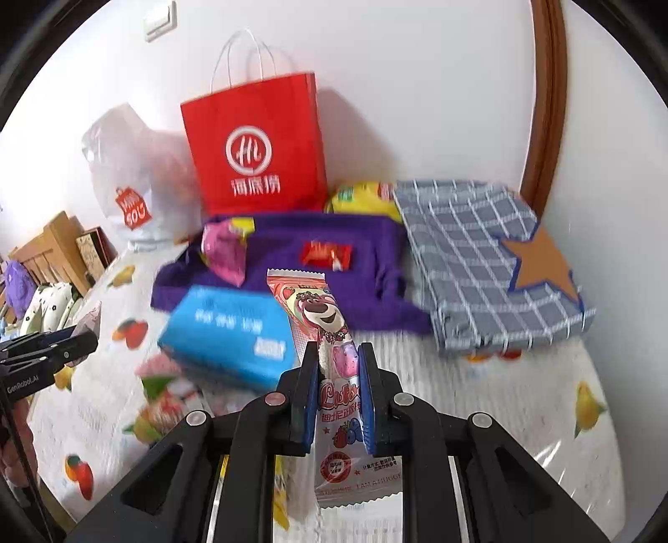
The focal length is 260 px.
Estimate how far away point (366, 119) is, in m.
0.413
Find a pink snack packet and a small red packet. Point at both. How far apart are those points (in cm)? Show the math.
Pink snack packet: at (349, 475), depth ≈ 7.8 cm
Small red packet: at (325, 255), depth ≈ 35.1 cm
Difference in the image plane ≈ 11.4 cm
Depth difference = 35.1 − 7.8 = 27.3 cm
Distance = √(difference in the image plane² + depth difference²) = √(11.4² + 27.3²) = 29.6 cm
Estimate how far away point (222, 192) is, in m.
0.416
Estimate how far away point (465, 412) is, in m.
0.200
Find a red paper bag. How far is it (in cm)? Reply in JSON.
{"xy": [254, 136], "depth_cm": 34.2}
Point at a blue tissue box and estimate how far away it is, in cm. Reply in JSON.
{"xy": [235, 334], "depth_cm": 21.2}
